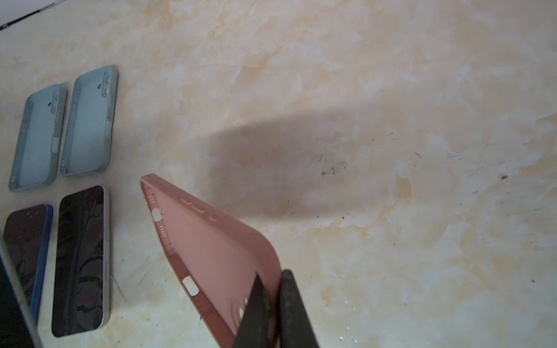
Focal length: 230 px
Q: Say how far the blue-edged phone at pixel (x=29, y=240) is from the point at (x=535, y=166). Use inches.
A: 21.5 inches
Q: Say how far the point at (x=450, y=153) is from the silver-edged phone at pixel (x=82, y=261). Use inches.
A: 15.8 inches
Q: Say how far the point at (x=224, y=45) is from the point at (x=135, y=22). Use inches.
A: 6.9 inches
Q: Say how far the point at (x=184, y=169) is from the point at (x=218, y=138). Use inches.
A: 2.1 inches
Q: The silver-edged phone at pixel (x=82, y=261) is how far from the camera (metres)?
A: 0.271 metres
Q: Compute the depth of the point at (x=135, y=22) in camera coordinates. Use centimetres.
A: 34.6 centimetres
